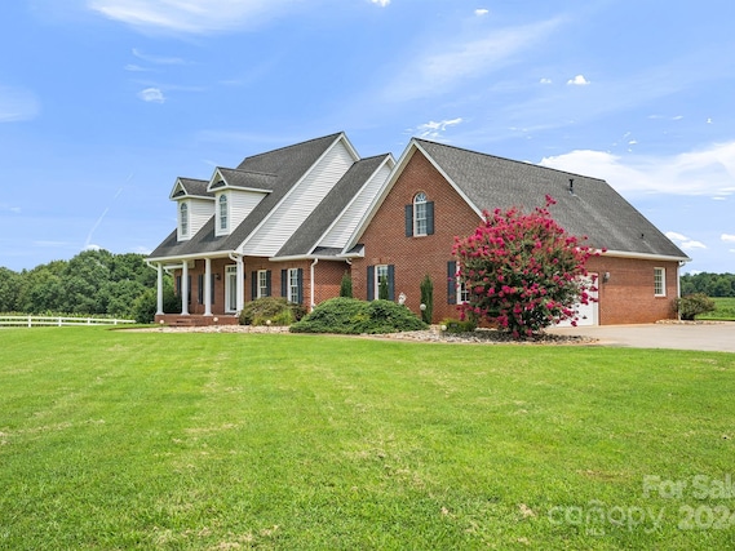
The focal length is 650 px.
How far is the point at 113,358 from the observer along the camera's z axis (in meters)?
14.1

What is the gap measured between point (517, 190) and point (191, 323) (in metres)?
15.4

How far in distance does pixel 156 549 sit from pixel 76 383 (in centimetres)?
709

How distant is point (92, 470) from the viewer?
564 cm

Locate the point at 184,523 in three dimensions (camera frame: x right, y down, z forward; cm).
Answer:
(-126, 171, 448)

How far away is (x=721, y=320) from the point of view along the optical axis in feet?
104

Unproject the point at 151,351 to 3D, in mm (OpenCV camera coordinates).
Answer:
(-5147, 1818, 15488)

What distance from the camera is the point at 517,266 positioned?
17.7 meters

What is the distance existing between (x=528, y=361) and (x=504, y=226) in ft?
22.3

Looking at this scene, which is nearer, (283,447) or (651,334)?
(283,447)

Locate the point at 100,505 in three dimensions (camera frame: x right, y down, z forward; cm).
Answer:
(-199, 171, 484)

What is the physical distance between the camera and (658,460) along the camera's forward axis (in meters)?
5.88

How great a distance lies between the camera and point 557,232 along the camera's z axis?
1855cm

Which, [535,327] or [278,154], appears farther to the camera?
[278,154]

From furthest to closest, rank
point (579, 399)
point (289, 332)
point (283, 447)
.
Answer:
1. point (289, 332)
2. point (579, 399)
3. point (283, 447)

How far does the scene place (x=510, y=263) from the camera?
1767 centimetres

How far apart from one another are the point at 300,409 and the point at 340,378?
2479 millimetres

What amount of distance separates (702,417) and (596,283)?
59.8ft

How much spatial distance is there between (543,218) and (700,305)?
1579 cm

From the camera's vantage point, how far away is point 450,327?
20.5 m

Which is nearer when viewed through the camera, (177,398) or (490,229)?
(177,398)

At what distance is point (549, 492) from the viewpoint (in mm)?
4990

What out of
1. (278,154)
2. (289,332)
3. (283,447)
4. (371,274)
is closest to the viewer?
(283,447)
